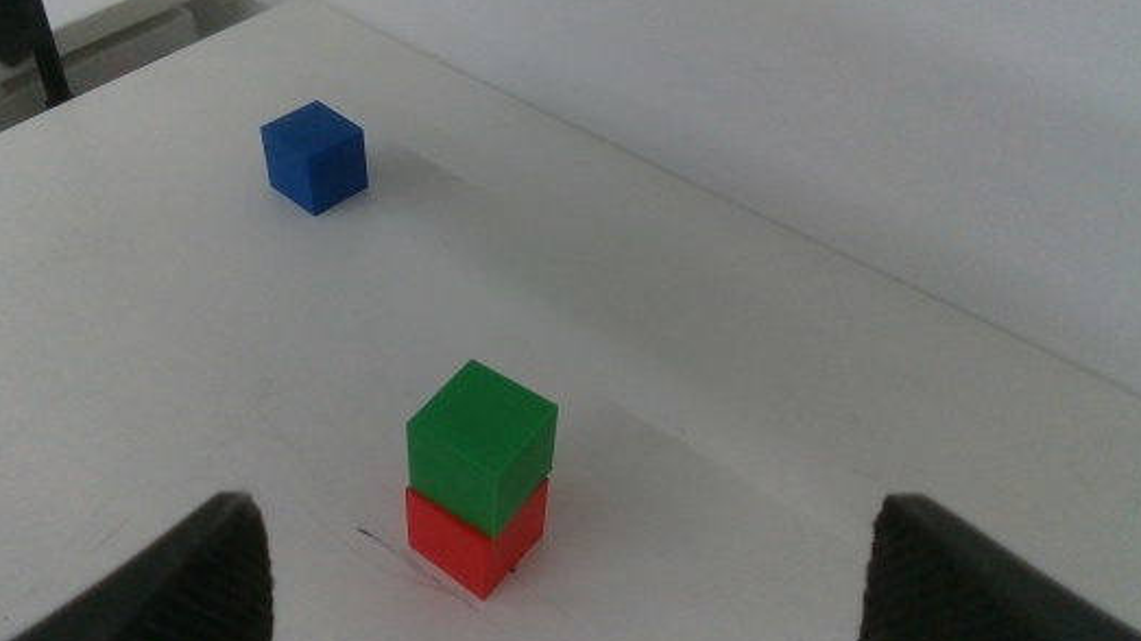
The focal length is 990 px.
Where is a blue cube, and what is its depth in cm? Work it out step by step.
Location: (315, 142)
Opposite edges: (269, 180), (363, 133)
Apparent span = sqrt((363 - 269)^2 + (180 - 133)^2) = 105 px
Physical span ≈ 7.5 cm
Distance from the camera = focal length * physical span / apparent span = 990 * 7.5 / 105 = 70.7 cm
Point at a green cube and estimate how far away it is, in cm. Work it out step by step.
Location: (481, 434)
Opposite edges: (442, 504), (518, 384)
Apparent span = sqrt((518 - 442)^2 + (504 - 384)^2) = 142 px
Physical span ≈ 6.7 cm
Distance from the camera = focal length * physical span / apparent span = 990 * 6.7 / 142 = 46.7 cm
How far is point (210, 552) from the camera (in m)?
0.096
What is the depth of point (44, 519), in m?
0.510
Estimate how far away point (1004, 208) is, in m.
0.593
